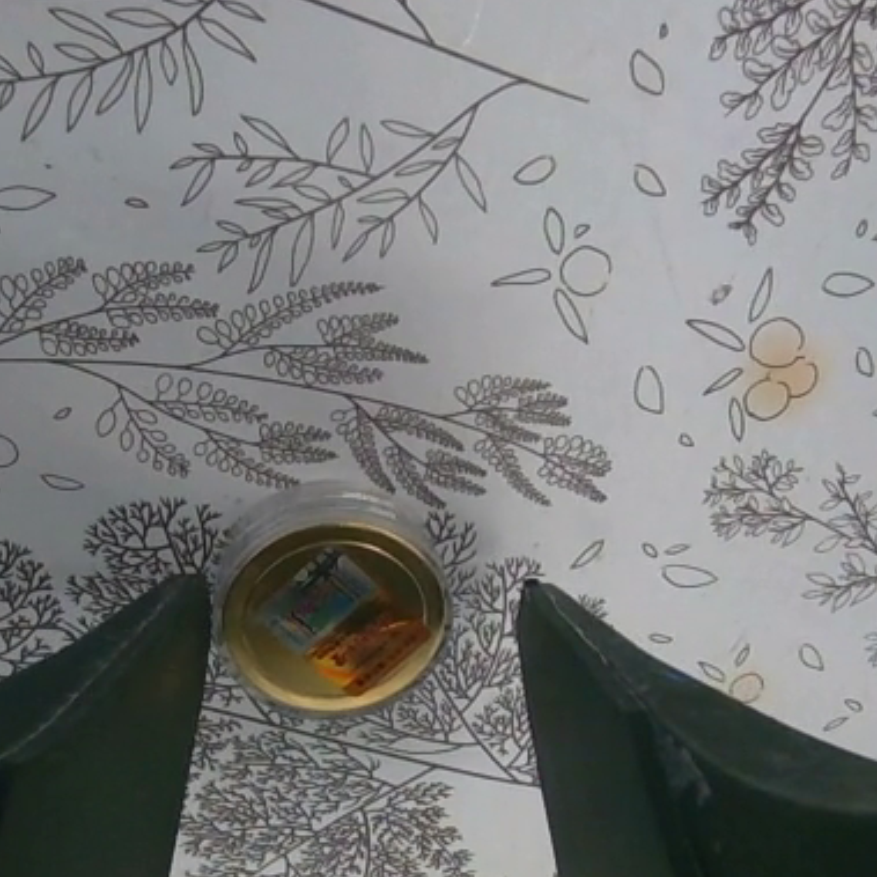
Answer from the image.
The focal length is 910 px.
* **the jar aperture needed (cm):** 4
